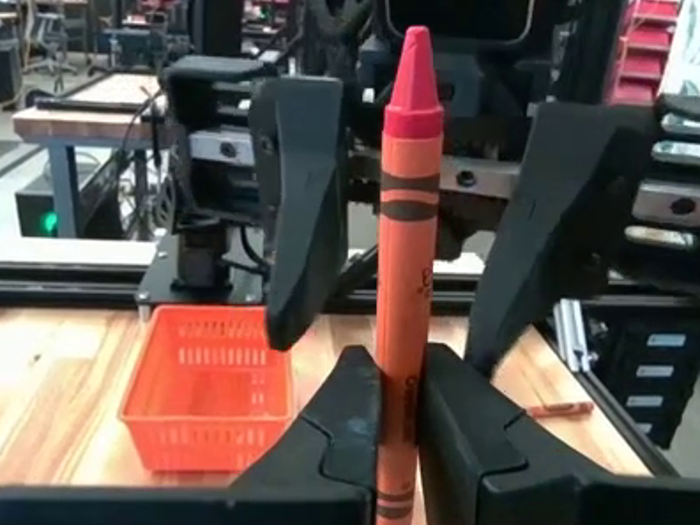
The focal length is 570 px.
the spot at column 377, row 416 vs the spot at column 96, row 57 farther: the spot at column 96, row 57
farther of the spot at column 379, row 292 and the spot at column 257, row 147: the spot at column 257, row 147
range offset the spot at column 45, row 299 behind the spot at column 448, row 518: 50.6 centimetres
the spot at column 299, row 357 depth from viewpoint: 53.7 centimetres
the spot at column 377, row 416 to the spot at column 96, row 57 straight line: 571.5 centimetres
